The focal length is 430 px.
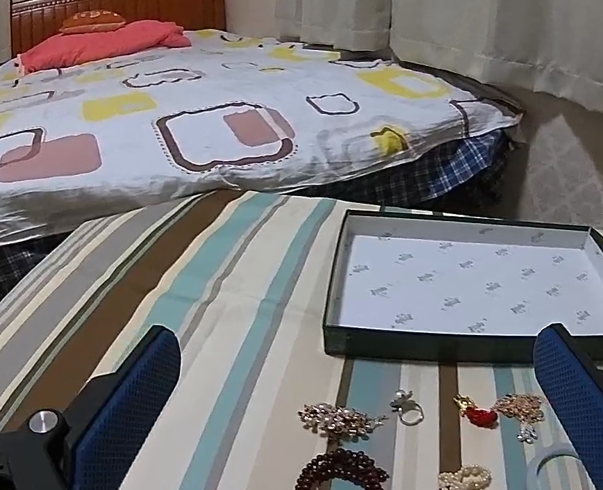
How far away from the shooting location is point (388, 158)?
0.88m

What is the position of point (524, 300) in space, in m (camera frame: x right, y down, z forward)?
(0.240, 0.065, 0.419)

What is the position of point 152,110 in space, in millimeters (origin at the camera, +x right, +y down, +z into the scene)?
(-331, -282, 862)

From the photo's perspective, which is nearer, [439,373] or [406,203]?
[439,373]

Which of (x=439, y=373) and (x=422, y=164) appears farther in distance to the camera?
(x=422, y=164)

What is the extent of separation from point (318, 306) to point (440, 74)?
1.06 m

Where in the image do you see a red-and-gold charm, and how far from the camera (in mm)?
(480,413), 302 mm

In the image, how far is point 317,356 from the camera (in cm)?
37.1

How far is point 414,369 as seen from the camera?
1.156 feet

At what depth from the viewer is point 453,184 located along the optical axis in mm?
963

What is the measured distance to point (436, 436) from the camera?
0.29 m

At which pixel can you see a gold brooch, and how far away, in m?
(341, 419), 0.310 m

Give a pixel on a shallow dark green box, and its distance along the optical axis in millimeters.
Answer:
(487, 356), 347 millimeters

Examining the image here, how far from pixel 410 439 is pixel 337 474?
0.207 feet

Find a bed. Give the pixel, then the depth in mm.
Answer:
(192, 124), 803 mm

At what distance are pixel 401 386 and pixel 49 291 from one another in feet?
1.30

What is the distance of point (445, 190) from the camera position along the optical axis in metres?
0.97

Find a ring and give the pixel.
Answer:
(405, 405)

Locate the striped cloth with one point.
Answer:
(219, 290)

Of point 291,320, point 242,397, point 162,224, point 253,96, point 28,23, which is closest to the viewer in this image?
point 242,397

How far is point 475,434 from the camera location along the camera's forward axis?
28.9cm

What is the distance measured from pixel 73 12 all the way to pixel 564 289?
270.2 centimetres

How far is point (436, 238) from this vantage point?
526mm
